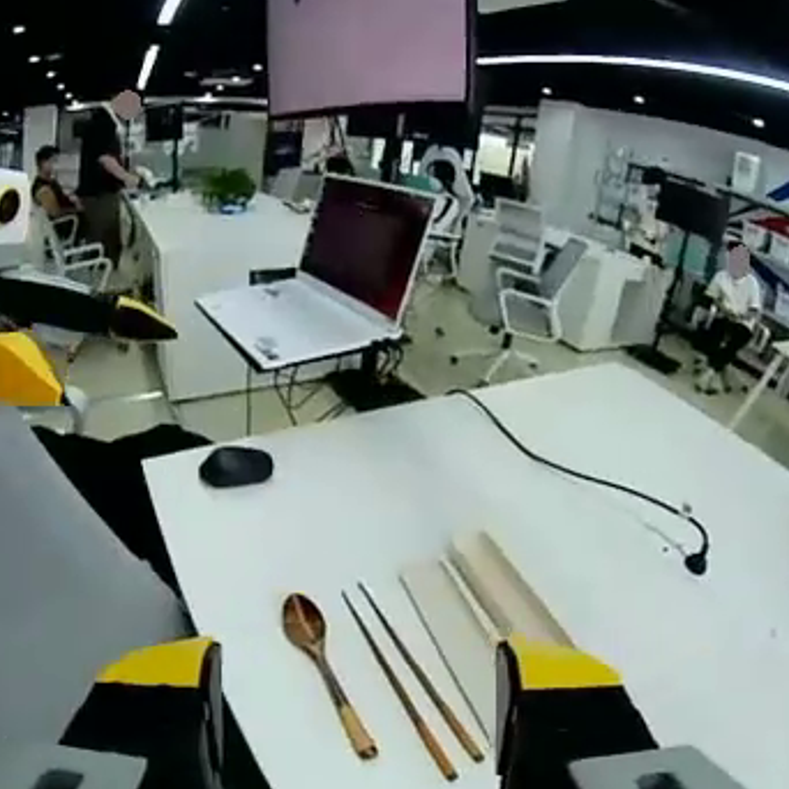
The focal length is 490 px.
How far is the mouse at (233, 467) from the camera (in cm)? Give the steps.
Physical span ~ 9.5 cm
Opposite edges: (201, 467), (273, 467)
Span in pixels = 273 - 201 = 72 px
Depth = focal length * physical span / span in pixels = 490 * 9.5 / 72 = 64.7 cm
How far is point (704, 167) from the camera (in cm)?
384.5
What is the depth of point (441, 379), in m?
2.759
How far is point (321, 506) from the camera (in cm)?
60.7
